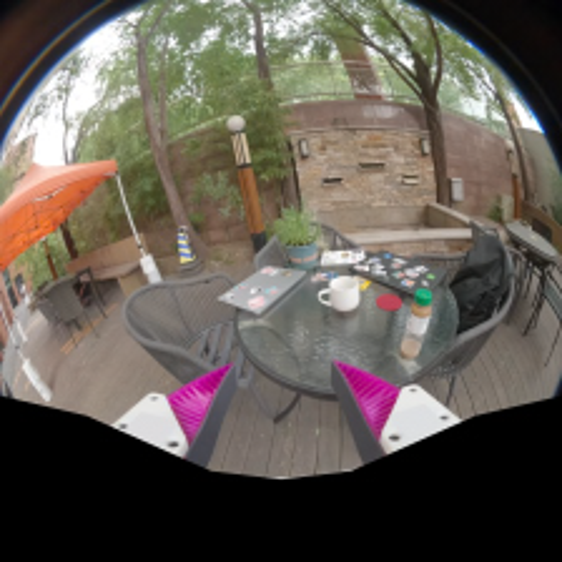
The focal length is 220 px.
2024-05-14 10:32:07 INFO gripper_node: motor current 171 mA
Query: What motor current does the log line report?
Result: 171 mA
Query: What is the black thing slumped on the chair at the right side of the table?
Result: It looks like a black backpack or bag.
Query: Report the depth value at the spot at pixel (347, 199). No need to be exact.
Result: I'd estimate 3.4 meters.
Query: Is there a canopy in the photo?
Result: Yes, an orange one.
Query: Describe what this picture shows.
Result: An outdoor wooden deck with a round glass table holding a mug, a bottle, a potted plant and sticker-covered laptops, surrounded by chairs, trees and a stone wall, with two magenta gripper fingers in front.
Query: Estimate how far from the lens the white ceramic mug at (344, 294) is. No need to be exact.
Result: I'd estimate 0.6 meters.
